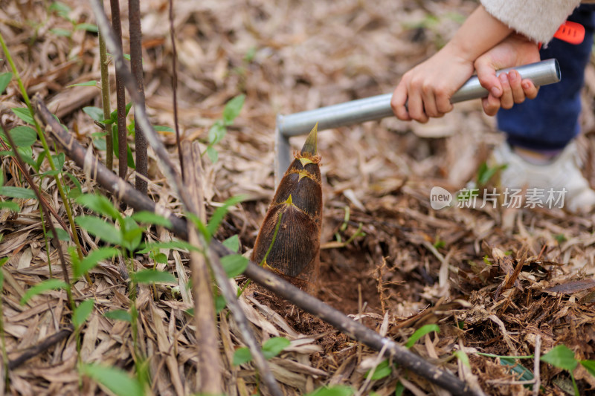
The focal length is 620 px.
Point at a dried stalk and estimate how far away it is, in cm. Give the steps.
Position in the image: (202, 286)
Opposite edges: (187, 141), (211, 393)
Apparent size = √((211 - 187)² + (393 - 141)²) = 253 px
Physical size ≈ 25.5 cm
Depth = focal length × physical size / apparent size = 620 × 25.5 / 253 = 62.5 cm
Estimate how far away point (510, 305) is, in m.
0.804
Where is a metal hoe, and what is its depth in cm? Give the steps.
Position in the image: (382, 110)
Opposite edges: (275, 137), (558, 65)
Apparent size = √((558 - 275)² + (137 - 65)²) = 292 px
Physical size ≈ 44.5 cm
Depth = focal length × physical size / apparent size = 620 × 44.5 / 292 = 94.5 cm
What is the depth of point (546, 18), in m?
0.888
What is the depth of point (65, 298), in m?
0.716
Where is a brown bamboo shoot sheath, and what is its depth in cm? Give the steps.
Position in the image: (294, 221)
Opposite edges: (287, 278), (315, 125)
Apparent size = √((315 - 287)² + (278 - 125)²) = 156 px
Physical size ≈ 20.4 cm
Depth = focal length × physical size / apparent size = 620 × 20.4 / 156 = 81.1 cm
